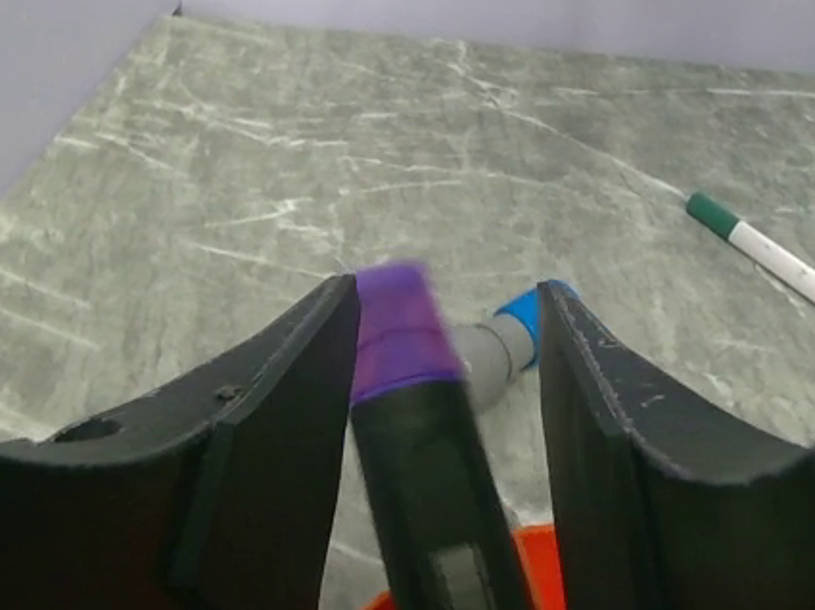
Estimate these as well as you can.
Compute the lateral displacement of the marker located at column 702, row 208 from the center of the fingertips. Give it in inches. Answer in JSON. Count right as positive.
Answer: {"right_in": 4.9}
How far does the hand have to reach forward to get level with the marker located at column 702, row 208 in inches? Answer in JSON.
Answer: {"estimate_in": 6.9}
